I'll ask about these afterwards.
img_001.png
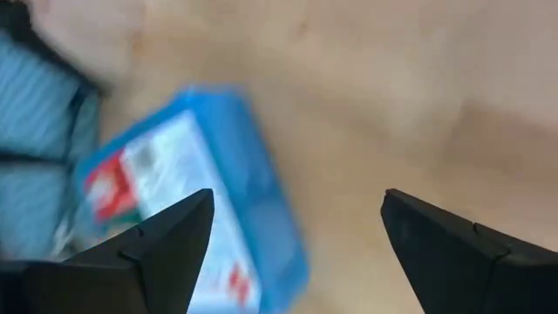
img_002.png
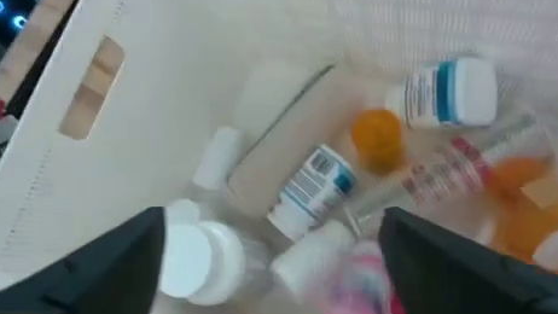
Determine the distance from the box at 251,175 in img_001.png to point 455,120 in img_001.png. approx. 103 millimeters
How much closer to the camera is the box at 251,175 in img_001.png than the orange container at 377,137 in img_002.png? 175 millimeters
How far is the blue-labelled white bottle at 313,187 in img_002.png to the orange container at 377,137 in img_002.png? approx. 67 millimeters
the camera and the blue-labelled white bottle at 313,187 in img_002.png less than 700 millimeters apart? yes
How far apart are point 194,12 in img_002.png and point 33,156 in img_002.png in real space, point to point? approx. 182 millimeters
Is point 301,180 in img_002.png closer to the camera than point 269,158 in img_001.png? no
